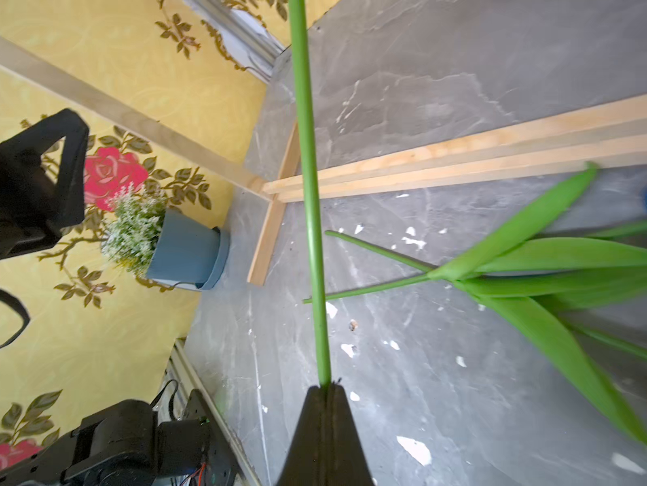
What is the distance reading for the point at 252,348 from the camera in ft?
1.28

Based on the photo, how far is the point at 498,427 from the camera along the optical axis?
16.6 cm

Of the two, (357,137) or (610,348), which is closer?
(610,348)

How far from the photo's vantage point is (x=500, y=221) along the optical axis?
20.1 centimetres

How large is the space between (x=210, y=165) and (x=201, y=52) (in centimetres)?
44.4

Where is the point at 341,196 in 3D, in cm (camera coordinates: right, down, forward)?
(2.3, -5.3, 33.5)

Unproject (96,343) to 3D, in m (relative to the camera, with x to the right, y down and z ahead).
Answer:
(-0.479, 0.198, 0.570)

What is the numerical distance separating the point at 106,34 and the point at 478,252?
2.464ft

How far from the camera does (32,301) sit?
0.51 m

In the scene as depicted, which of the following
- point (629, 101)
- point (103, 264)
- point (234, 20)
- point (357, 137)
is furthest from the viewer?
point (234, 20)

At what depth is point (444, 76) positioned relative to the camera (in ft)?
0.92

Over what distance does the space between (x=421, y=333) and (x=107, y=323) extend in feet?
2.15

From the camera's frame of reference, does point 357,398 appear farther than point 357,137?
No

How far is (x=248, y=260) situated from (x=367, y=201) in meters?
0.26

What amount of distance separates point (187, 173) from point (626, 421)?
0.72 meters

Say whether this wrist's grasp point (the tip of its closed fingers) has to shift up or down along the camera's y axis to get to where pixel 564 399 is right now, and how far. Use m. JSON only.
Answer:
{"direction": "down", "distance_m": 0.029}

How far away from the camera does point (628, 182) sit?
0.517ft

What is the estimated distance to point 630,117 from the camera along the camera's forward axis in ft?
0.43

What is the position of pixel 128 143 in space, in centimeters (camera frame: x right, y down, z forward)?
(-40.6, -19.2, 56.4)

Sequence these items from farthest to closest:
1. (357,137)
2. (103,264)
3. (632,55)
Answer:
1. (103,264)
2. (357,137)
3. (632,55)

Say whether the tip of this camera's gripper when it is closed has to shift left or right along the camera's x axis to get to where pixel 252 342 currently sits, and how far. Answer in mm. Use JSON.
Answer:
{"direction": "left", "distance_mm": 102}

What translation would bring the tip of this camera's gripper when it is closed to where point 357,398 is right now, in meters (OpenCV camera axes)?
(0.031, 0.077, 0.147)

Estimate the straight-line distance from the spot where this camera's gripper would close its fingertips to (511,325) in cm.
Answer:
14.7

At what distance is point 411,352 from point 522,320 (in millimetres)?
83

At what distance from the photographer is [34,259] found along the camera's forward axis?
503mm

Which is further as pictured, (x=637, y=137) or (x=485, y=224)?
(x=485, y=224)

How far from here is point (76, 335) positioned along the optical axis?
548 millimetres
